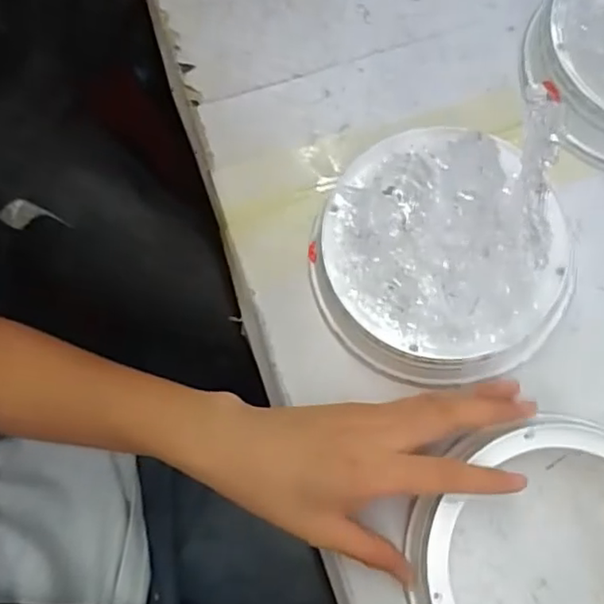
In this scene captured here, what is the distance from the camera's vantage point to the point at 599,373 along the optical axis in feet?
1.156

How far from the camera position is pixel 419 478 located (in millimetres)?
295

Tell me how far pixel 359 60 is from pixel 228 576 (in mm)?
388

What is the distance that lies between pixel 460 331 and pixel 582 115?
0.162 meters

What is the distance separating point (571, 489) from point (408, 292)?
143 millimetres

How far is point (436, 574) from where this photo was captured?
0.304 meters

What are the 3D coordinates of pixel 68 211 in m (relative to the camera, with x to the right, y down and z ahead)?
(-0.212, -0.084, 0.623)

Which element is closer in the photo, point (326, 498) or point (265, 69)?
point (326, 498)

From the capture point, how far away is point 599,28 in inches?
14.07

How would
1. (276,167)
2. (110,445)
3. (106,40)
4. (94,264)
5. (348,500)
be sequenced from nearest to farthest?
1. (348,500)
2. (110,445)
3. (276,167)
4. (94,264)
5. (106,40)

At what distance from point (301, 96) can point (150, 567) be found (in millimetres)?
357

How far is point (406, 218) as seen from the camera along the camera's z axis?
0.346 meters

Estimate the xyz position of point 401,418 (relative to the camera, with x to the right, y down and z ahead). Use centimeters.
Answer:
(5.0, 5.8, 30.8)

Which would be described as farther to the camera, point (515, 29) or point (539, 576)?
point (515, 29)

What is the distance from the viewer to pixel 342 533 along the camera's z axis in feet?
1.003

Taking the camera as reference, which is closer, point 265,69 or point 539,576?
point 539,576

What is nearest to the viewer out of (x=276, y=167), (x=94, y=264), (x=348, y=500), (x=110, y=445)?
(x=348, y=500)

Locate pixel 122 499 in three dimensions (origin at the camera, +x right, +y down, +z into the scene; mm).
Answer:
(-133, 150, 497)

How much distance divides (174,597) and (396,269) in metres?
0.309

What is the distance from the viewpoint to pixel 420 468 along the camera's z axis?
0.297 m

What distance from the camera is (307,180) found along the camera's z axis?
0.414m

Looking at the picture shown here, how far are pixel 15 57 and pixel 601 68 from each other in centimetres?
58.5

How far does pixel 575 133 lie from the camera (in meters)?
0.375
